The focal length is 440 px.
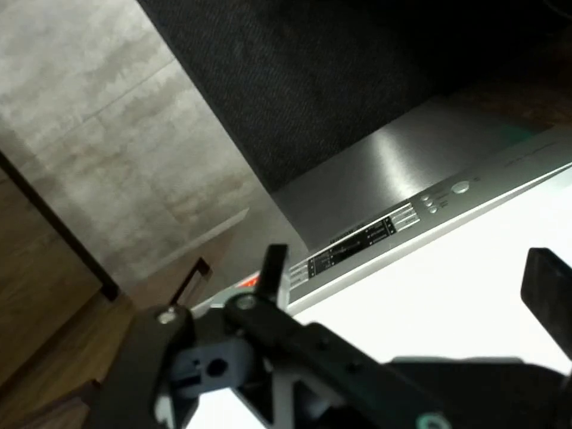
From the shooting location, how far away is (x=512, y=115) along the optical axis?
0.645 meters

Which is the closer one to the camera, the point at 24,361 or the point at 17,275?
the point at 24,361

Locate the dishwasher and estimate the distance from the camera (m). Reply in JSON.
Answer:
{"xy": [367, 164], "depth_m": 0.885}

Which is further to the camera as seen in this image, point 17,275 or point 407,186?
point 17,275

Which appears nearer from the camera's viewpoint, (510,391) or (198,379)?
(510,391)

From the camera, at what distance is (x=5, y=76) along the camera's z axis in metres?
1.444

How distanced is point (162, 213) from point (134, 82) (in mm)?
430

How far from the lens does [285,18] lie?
125.9cm

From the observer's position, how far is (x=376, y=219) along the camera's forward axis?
0.553 m

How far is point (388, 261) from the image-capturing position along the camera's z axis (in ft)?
1.565

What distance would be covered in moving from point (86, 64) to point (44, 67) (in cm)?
13.5

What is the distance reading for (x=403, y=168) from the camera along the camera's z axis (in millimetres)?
723

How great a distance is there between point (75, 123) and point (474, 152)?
51.32 inches

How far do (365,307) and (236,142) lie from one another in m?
1.011

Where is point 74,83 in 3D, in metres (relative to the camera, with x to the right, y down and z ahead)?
(-0.657, -0.410, 1.430)

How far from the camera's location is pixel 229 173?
4.833 feet

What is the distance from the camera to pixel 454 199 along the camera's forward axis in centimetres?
48.2

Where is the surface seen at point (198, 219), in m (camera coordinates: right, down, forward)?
(-0.297, 0.017, 1.523)
